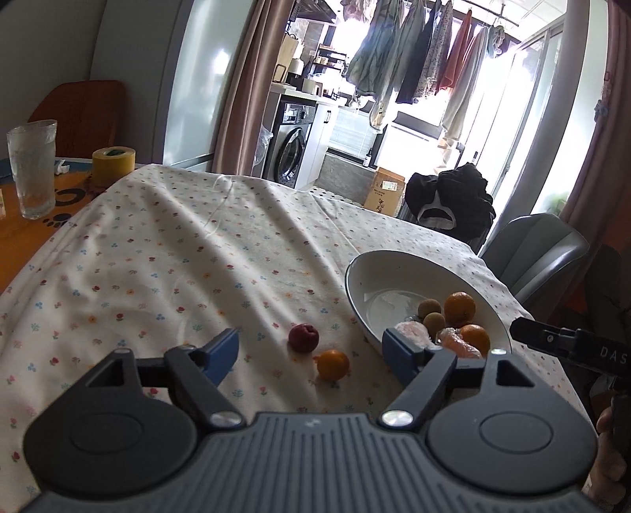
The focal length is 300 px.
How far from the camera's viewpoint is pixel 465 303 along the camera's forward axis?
28.3cm

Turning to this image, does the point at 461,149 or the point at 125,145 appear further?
the point at 461,149

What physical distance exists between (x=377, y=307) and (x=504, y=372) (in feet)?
0.761

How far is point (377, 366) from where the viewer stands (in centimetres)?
24.7

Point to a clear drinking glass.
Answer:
(31, 168)

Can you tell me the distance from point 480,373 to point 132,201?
42.2 centimetres

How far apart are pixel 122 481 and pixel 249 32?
1.312 m

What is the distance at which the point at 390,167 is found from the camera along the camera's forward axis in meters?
2.677

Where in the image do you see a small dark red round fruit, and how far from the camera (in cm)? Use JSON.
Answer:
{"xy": [302, 337], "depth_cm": 23.3}

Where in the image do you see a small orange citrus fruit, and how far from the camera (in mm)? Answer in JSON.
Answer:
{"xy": [333, 364], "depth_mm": 217}

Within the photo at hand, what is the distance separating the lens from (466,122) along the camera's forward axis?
5.803 feet

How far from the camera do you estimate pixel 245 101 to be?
107.4 centimetres

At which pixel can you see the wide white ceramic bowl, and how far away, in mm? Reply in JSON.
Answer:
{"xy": [394, 264], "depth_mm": 354}

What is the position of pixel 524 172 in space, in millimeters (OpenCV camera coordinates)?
(1001, -426, 1056)

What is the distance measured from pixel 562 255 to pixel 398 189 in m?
1.818

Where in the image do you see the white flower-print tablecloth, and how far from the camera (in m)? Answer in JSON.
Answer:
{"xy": [165, 252], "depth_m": 0.294}

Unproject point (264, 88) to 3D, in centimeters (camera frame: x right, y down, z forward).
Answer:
(-20.6, -77.6, 112.5)

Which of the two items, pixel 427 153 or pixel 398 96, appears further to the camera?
pixel 427 153

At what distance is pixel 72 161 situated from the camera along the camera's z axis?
1.389ft

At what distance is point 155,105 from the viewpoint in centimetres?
76.5

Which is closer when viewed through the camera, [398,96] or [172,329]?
[172,329]

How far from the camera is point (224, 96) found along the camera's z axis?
3.359ft
